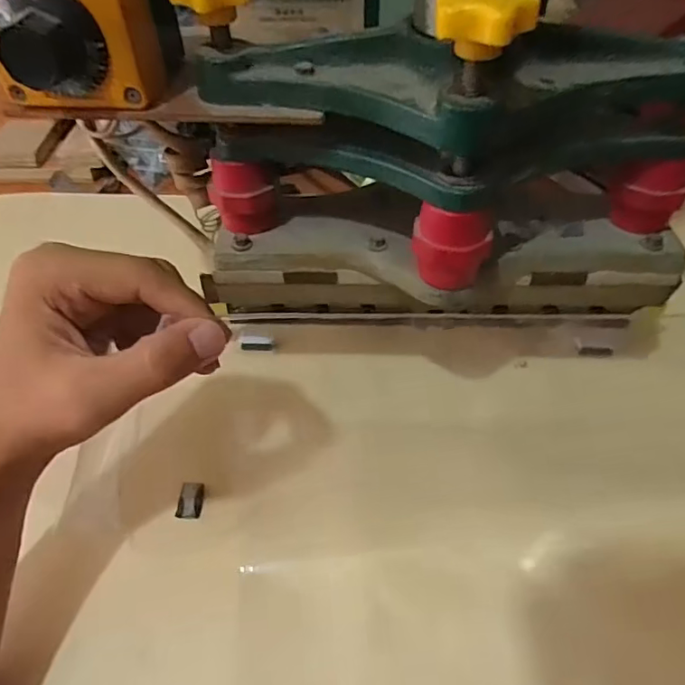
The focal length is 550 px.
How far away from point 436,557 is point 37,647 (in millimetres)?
212

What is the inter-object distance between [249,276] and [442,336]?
0.164 meters

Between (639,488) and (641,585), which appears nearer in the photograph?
(641,585)

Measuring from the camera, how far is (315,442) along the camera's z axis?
0.358 meters

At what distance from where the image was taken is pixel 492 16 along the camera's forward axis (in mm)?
188

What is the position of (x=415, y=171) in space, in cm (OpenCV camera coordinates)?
(3.3, -7.9, 25.4)

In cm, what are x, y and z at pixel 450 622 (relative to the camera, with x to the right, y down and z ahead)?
(5.6, 14.6, 28.8)

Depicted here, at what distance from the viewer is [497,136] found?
259 mm

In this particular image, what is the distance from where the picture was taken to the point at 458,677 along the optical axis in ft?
0.900

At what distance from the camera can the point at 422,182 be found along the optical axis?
254 millimetres

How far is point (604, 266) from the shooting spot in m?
0.304

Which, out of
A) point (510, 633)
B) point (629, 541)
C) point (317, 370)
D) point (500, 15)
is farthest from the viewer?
point (317, 370)

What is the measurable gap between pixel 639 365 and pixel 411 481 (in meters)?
0.195

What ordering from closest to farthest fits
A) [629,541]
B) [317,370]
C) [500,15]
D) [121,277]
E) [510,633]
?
[500,15], [121,277], [510,633], [629,541], [317,370]

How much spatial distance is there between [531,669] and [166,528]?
206 mm

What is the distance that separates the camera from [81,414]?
199mm

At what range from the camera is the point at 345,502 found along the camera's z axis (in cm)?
33.2

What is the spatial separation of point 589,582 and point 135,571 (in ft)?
0.796

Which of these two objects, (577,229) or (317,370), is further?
(317,370)

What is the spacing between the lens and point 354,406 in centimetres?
37.3

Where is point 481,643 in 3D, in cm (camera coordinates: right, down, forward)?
(7.0, 15.2, 27.9)

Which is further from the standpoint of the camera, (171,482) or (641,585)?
(171,482)
